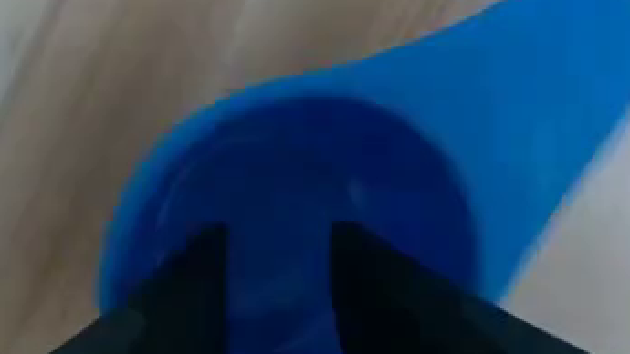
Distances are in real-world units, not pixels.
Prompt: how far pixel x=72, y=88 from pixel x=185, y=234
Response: 4cm

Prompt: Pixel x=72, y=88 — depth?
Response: 11cm

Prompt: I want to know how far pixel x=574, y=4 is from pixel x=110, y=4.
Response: 9cm

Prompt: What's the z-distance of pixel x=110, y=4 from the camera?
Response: 11cm

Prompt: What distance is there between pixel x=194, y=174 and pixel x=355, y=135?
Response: 3cm

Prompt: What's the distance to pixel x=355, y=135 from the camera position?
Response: 11cm

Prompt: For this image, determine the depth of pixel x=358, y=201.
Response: 12cm

